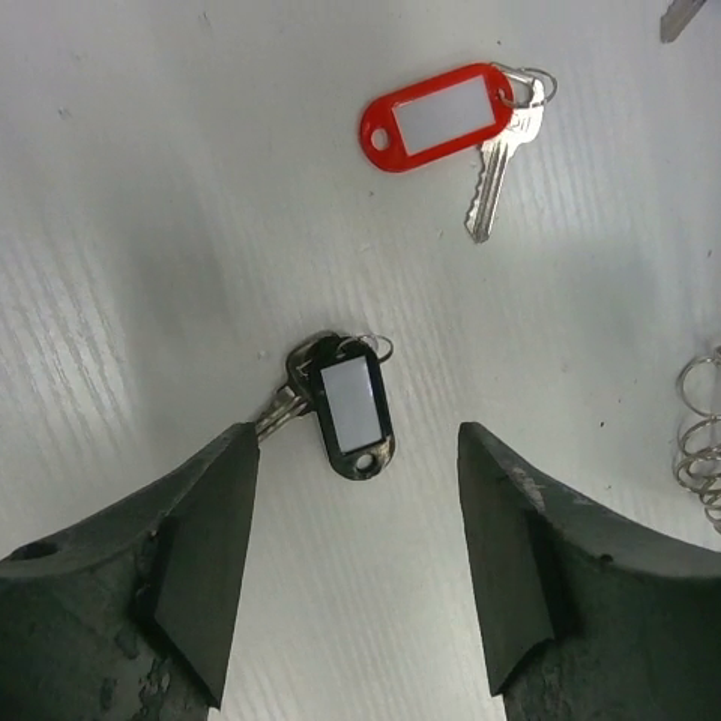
Find the distance between the red-tagged key at (x=446, y=113) and the camera. Reply in plain English.
From the viewpoint of this photo, the red-tagged key at (x=446, y=113) is 17.4 cm away.
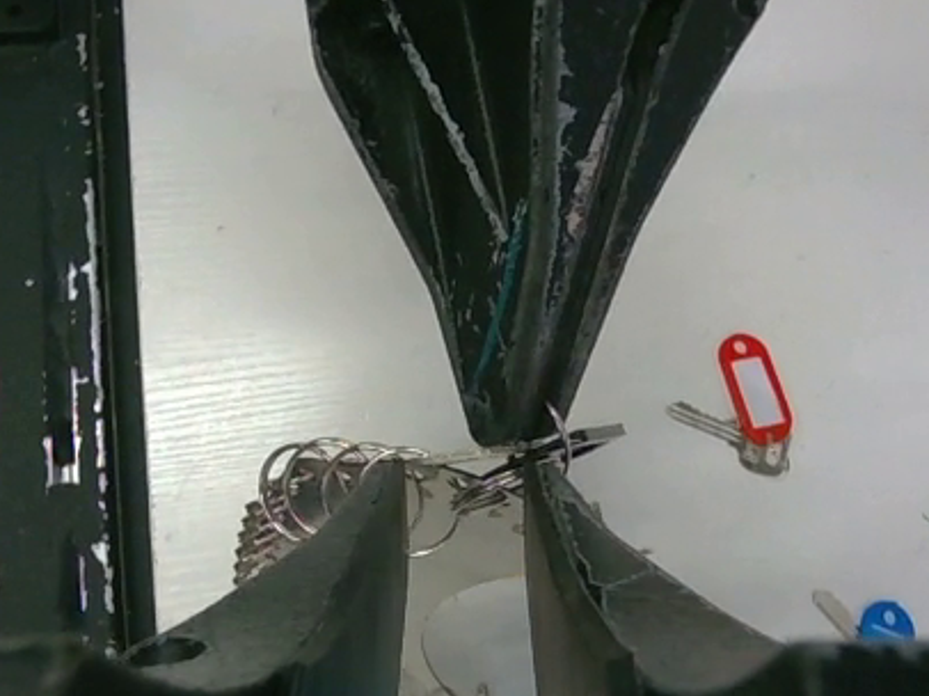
Find the distance between the red tag at (x=760, y=404) and the camera. Reply in plain English.
From the viewpoint of this photo, the red tag at (x=760, y=404) is 36.5 cm away.
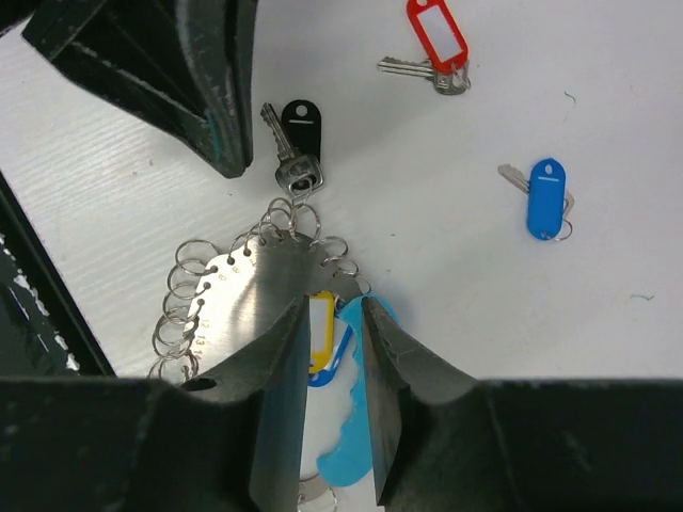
Find the distance between the red-tagged key at (x=434, y=26) and the camera. Reply in plain English.
From the viewpoint of this photo, the red-tagged key at (x=434, y=26) is 23.0 cm away.
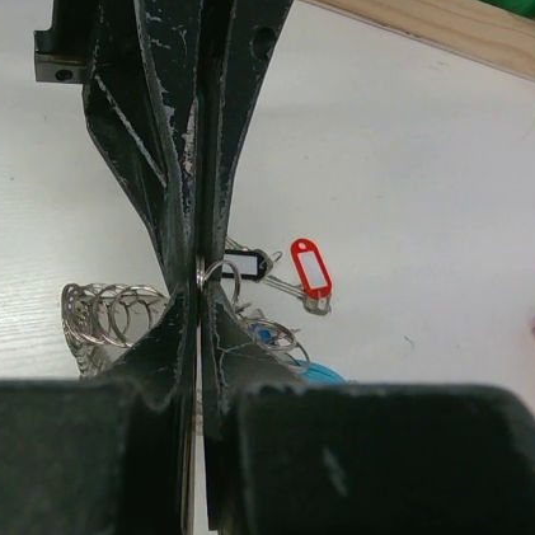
Find the distance between the red-tagged key at (x=310, y=264) and the camera. Reply in plain English.
From the viewpoint of this photo, the red-tagged key at (x=310, y=264) is 37.2 cm away.
